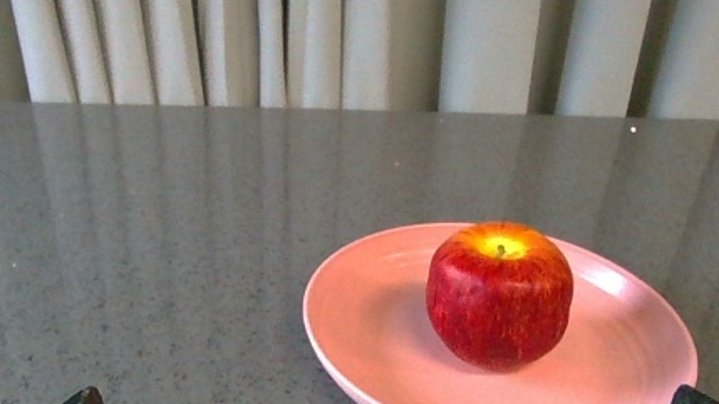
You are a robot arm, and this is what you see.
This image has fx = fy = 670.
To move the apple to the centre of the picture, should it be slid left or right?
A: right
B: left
B: left
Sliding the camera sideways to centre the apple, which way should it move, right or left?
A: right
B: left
A: right
